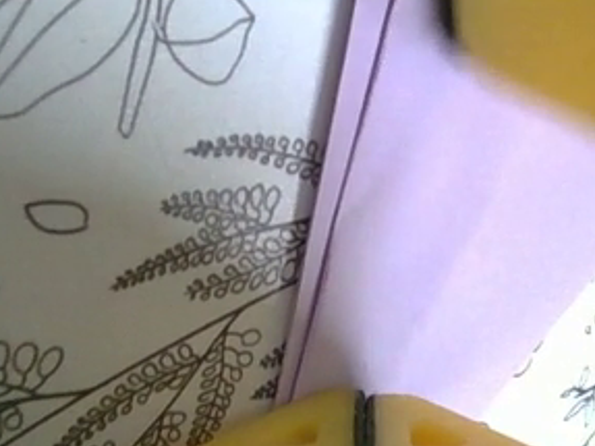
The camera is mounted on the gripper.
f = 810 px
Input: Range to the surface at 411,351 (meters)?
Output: 0.101 m.
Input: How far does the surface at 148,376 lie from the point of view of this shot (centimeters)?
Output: 7.9 cm.
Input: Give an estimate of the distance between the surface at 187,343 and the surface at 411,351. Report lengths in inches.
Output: 1.3 in.
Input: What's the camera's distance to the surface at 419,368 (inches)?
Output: 4.1 in.
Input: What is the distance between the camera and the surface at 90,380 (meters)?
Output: 0.076 m.
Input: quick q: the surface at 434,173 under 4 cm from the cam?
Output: Nope.
